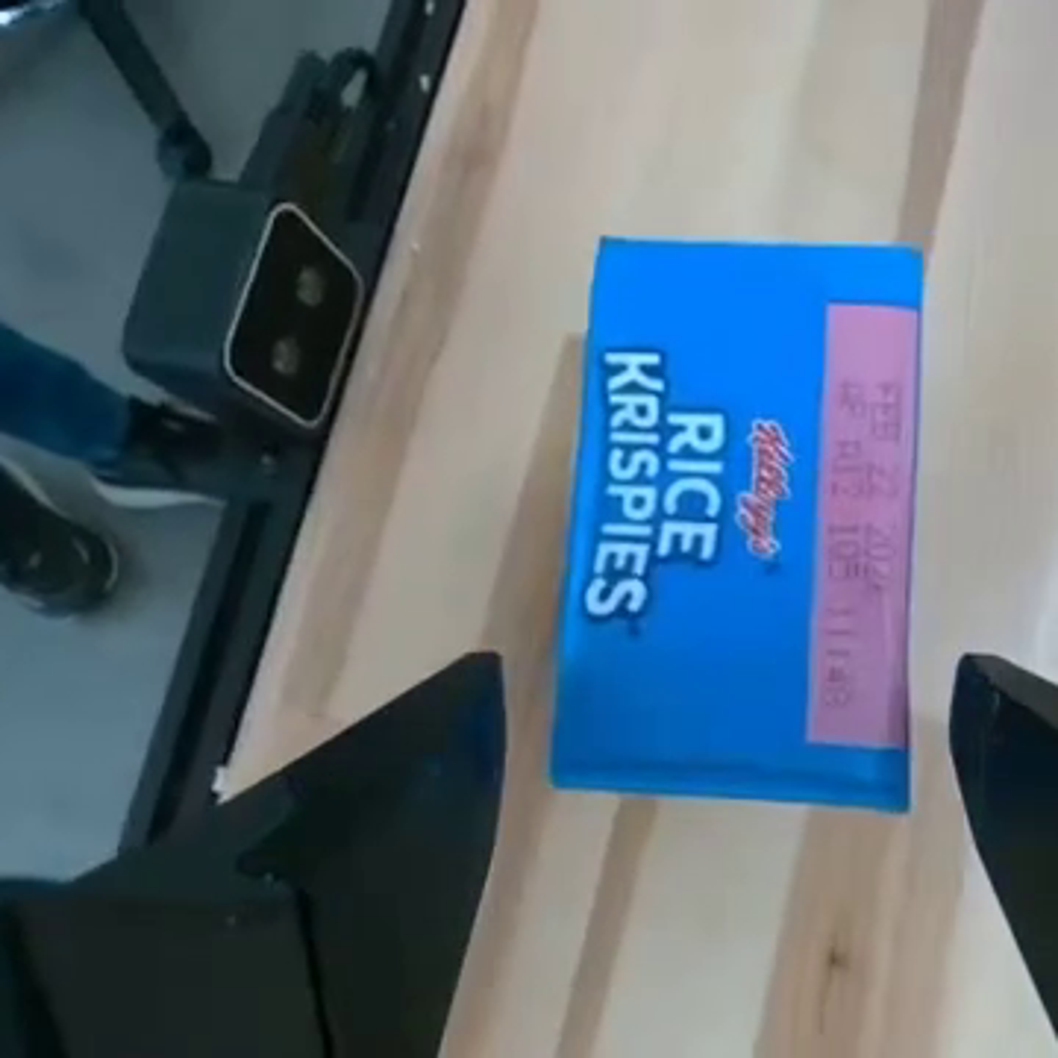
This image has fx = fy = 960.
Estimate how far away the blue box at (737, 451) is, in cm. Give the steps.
True size ≈ 6.9 cm
Endpoints: (728, 796), (744, 244)
Apparent size = √((744 - 728)² + (796 - 244)²) = 552 px
Depth = focal length × true size / apparent size = 960 × 6.9 / 552 = 12.0 cm
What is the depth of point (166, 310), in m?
0.203
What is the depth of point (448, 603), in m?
0.242
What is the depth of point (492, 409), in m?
0.250
